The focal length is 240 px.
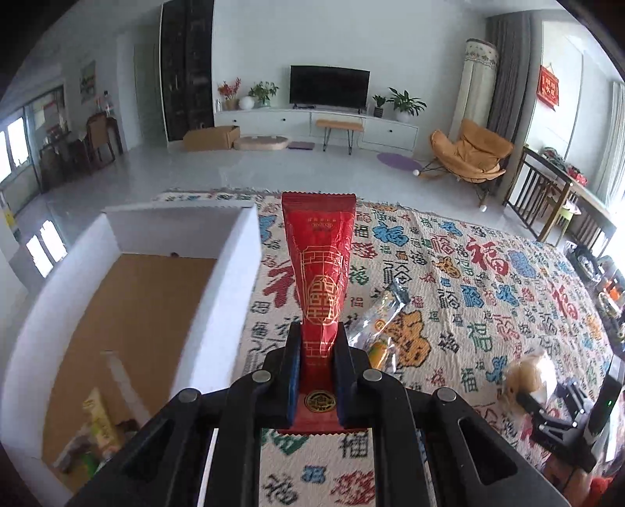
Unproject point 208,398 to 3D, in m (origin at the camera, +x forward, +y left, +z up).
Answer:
(0.067, 0.037, -0.045)

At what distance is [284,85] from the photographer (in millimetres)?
2135

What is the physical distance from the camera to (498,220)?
1662mm

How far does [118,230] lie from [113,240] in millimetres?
29

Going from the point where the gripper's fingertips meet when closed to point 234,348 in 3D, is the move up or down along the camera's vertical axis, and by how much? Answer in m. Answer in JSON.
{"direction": "down", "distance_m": 0.057}

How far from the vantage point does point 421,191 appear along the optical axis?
1.833 meters

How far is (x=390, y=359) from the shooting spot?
271mm

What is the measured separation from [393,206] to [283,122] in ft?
7.804

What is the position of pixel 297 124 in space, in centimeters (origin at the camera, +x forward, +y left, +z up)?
(231.6, 21.1, 158.7)

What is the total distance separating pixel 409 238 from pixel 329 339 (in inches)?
15.76

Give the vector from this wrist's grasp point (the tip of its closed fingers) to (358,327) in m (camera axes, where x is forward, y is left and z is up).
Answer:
(0.148, -0.051, -0.037)

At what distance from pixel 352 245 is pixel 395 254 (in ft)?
0.260

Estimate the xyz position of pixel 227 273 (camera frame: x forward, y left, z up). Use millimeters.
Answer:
(222, 86, -5)

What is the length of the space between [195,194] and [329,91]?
2442 millimetres

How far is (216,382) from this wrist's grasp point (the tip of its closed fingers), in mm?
133

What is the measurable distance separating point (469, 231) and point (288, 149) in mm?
2283

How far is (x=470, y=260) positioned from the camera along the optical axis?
0.418 meters

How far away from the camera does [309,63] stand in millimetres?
1932

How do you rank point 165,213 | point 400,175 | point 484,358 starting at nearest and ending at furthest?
point 484,358
point 165,213
point 400,175

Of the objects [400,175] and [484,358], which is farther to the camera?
[400,175]

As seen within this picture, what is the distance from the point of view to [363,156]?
232.3cm

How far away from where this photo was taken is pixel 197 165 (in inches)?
80.74

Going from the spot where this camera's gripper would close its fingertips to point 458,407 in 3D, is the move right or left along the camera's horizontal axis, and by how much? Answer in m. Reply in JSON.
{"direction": "right", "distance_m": 0.044}

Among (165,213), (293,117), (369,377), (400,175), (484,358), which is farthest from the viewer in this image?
(293,117)

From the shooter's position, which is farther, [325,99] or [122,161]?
[122,161]

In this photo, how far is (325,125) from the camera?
215.6cm
